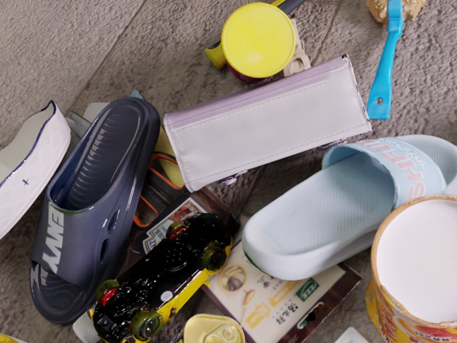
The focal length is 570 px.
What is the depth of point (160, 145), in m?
0.72
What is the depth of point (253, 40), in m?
0.61
